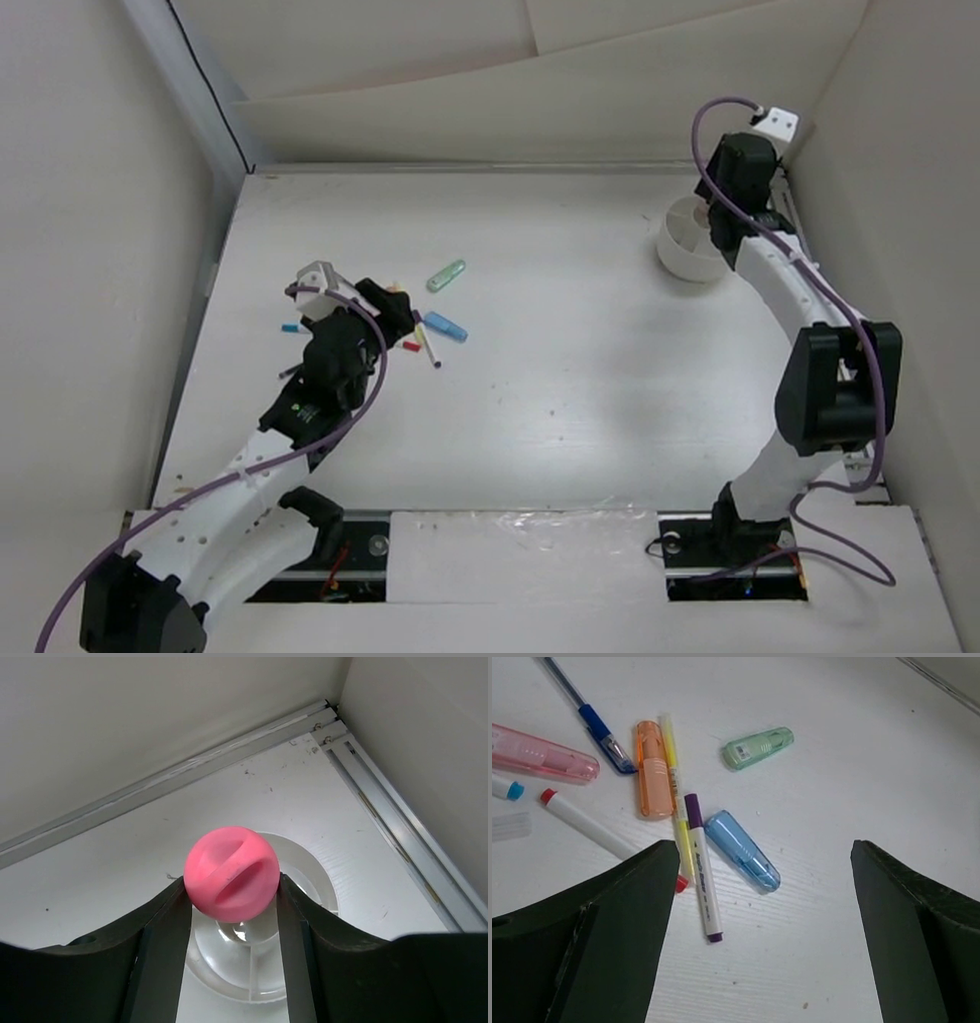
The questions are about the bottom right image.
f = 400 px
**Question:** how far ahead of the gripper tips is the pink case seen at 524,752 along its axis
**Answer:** 11.8 centimetres.

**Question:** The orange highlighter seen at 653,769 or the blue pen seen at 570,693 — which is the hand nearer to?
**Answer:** The orange highlighter.

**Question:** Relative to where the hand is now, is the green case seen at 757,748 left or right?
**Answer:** Left.

